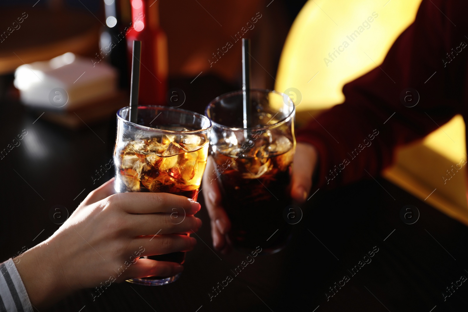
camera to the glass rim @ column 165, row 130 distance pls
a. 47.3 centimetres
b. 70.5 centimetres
a
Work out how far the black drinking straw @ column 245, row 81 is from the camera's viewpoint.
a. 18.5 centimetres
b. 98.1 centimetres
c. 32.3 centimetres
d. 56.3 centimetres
d
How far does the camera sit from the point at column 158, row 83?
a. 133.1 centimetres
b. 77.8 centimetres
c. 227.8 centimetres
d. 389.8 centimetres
b
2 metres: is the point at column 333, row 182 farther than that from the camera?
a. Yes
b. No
b
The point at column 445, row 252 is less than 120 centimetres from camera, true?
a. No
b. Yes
b
